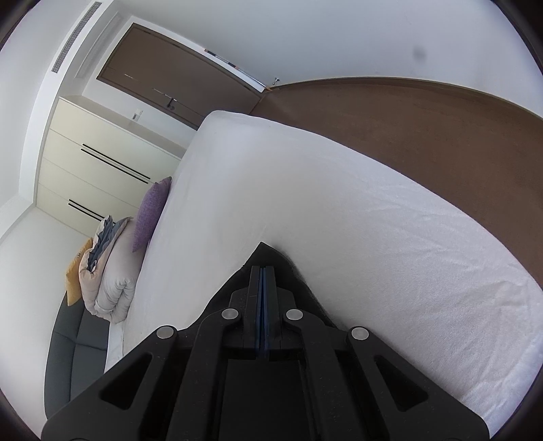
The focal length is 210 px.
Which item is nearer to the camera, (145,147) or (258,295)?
(258,295)

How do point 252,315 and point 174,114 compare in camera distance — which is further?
point 174,114

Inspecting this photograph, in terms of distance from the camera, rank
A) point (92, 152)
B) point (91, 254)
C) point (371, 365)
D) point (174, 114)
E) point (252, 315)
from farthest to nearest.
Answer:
point (174, 114), point (92, 152), point (91, 254), point (252, 315), point (371, 365)

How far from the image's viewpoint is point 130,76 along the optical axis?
196.7cm

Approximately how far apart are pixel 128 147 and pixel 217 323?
271.3 cm

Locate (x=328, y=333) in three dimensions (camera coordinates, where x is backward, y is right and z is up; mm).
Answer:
(-75, 25, -48)

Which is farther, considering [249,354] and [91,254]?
[91,254]

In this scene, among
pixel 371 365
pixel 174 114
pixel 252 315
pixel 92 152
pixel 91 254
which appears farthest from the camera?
pixel 174 114

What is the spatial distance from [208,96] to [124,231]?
7.260ft

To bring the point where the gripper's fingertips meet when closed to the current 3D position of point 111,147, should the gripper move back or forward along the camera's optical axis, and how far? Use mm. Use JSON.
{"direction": "forward", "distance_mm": 1803}

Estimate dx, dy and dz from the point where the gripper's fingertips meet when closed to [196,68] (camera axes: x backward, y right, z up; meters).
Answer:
(-2.093, -0.989, 2.072)

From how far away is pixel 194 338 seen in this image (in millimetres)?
69

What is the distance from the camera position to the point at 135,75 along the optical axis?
1984 millimetres

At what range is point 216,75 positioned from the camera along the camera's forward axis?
2.357m

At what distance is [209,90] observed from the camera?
8.075ft

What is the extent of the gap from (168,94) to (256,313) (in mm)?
3153

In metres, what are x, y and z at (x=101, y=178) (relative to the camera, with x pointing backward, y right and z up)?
(-2.083, -2.183, 0.506)

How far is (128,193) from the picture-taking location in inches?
91.37

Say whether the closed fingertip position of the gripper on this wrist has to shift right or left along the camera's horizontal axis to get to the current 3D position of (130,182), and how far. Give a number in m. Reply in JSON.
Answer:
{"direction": "left", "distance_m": 1.770}

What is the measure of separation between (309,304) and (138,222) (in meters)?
1.087

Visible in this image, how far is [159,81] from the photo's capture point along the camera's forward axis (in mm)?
2170

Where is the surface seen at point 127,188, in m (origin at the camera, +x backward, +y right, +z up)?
(-2.285, -1.838, 0.380)

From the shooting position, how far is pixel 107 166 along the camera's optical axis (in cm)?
203.2

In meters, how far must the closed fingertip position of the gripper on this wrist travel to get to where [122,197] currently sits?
2.955

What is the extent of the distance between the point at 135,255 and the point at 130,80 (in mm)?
2629

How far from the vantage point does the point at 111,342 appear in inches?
42.96

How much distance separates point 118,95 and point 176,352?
11.097 ft
